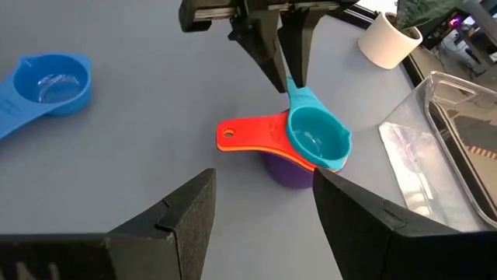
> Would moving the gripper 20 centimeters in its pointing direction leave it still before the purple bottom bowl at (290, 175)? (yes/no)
No
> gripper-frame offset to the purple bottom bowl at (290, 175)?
Right by 35 millimeters, down by 76 millimeters, forward by 148 millimeters
